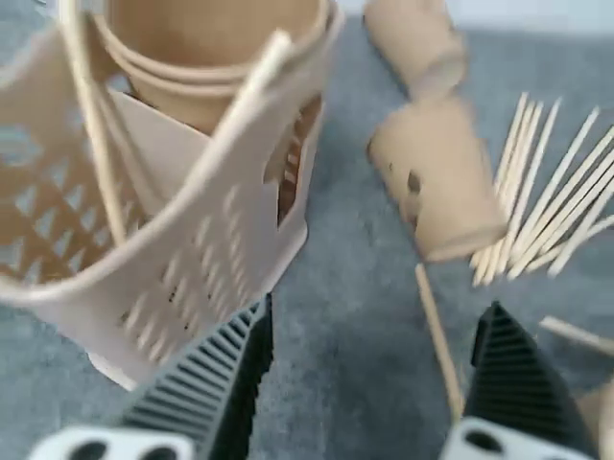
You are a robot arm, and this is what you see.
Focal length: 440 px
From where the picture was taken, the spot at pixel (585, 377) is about 25 centimeters away.
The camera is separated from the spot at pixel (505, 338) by 10 centimeters.
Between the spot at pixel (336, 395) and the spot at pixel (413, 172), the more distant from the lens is the spot at pixel (413, 172).
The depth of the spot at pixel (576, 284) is 28 centimeters.
